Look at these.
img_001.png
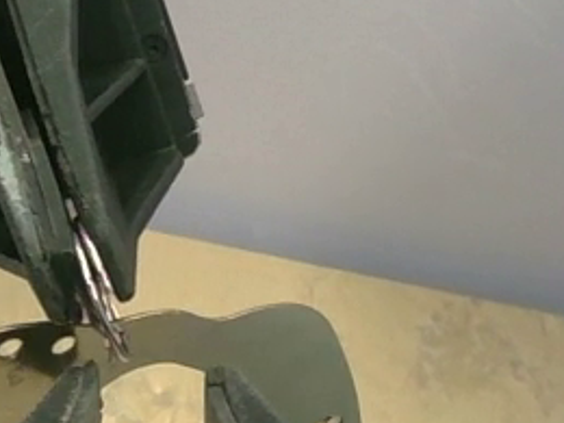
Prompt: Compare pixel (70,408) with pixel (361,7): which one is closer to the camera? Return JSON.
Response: {"value": "pixel (70,408)"}

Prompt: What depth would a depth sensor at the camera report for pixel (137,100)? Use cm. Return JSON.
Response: {"value_cm": 21.2}

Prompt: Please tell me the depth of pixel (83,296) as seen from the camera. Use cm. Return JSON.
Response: {"value_cm": 14.5}

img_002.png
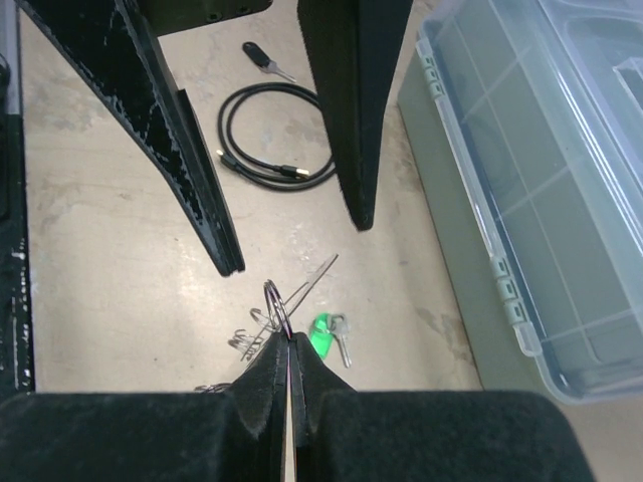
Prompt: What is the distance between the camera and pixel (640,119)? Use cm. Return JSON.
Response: {"value_cm": 34.7}

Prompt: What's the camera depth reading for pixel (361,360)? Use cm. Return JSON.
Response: {"value_cm": 42.8}

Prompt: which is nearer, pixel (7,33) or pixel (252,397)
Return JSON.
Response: {"value": "pixel (252,397)"}

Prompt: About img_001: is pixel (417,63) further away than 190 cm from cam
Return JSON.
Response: {"value": false}

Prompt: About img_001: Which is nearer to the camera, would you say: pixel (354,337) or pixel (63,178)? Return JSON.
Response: {"value": "pixel (63,178)"}

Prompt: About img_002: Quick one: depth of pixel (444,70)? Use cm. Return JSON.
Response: {"value_cm": 47.2}

